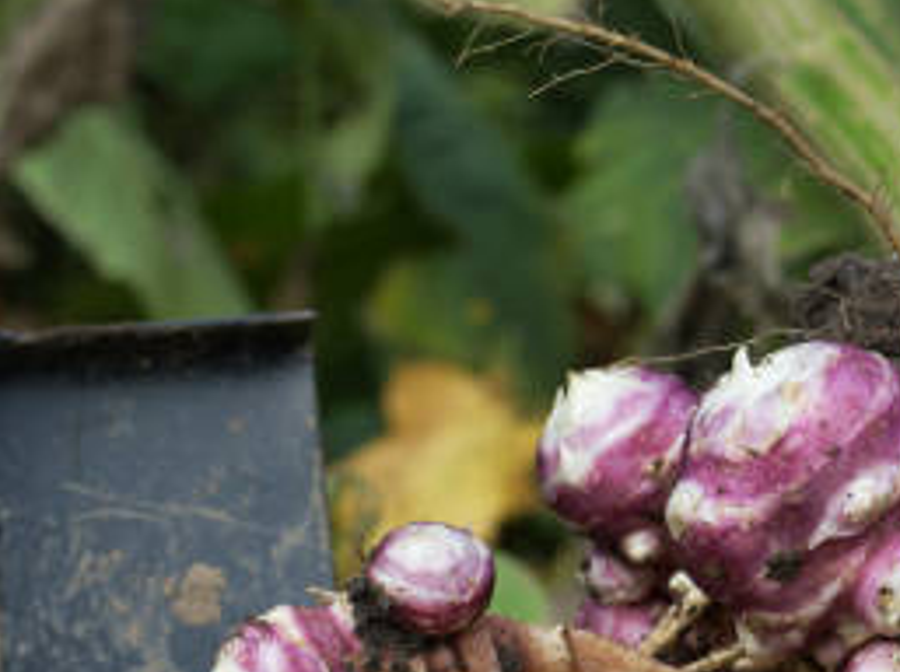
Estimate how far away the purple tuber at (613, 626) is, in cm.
114.0
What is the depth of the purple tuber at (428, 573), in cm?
105.9
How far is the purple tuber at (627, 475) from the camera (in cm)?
110.8
